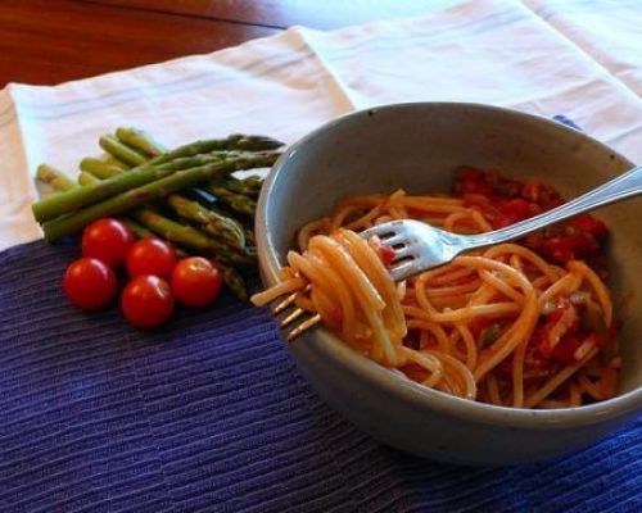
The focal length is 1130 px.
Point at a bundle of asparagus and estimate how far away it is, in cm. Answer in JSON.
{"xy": [166, 194], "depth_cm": 61.0}
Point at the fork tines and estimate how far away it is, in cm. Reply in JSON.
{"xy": [294, 316], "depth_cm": 45.3}
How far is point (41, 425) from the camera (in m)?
0.52
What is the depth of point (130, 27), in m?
0.78
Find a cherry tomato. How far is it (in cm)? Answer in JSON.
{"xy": [89, 284], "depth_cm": 57.0}
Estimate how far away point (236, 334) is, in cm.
56.7
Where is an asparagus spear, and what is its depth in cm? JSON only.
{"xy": [150, 191], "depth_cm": 60.8}
